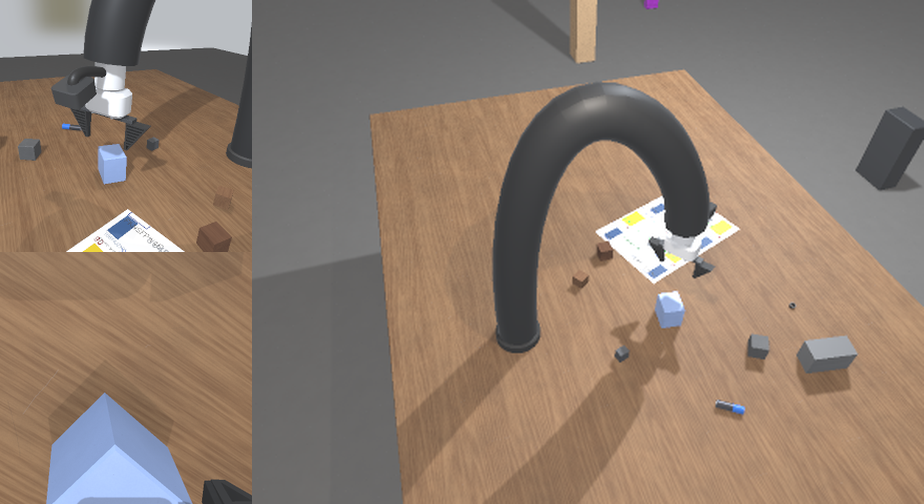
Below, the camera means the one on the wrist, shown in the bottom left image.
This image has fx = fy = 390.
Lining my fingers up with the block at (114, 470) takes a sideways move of 1.4 cm to the right.
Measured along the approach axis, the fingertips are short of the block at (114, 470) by 4.5 cm.
